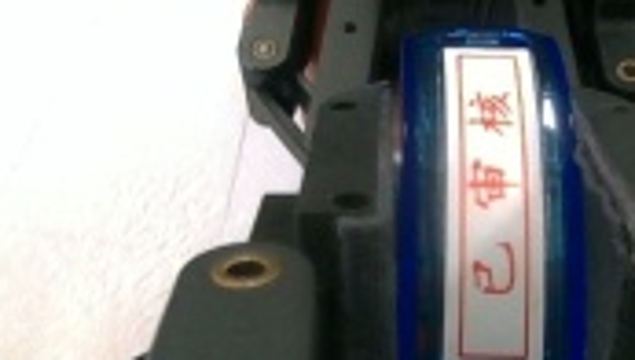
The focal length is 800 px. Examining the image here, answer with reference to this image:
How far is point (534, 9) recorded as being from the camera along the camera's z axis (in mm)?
156

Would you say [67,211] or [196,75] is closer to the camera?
[67,211]

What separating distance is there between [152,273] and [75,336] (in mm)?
41

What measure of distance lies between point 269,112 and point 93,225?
0.20 metres

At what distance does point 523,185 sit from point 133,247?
0.27 m

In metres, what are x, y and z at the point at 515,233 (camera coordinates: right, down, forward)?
(0.021, 0.006, 0.084)

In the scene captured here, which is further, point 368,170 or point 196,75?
point 196,75

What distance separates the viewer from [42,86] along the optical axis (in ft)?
1.35

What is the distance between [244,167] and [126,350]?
12.1 cm

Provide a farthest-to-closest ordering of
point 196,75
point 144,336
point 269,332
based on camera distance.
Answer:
point 196,75 > point 144,336 > point 269,332

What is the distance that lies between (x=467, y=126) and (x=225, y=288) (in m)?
0.03

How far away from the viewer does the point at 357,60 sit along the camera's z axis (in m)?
0.15

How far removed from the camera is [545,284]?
0.08m

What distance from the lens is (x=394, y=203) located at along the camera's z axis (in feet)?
0.28

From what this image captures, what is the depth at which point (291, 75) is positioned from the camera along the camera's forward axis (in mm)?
156

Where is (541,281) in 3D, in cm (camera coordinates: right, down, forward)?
(2.4, 1.1, 8.3)

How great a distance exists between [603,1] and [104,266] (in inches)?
9.00

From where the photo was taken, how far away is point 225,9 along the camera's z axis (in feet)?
1.66

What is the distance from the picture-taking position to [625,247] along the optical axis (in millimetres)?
78

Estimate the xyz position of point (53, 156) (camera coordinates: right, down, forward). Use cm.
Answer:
(-11.5, -1.0, 37.1)

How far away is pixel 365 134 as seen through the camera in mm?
97

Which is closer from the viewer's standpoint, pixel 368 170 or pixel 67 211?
pixel 368 170

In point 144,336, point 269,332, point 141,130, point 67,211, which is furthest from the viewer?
point 141,130
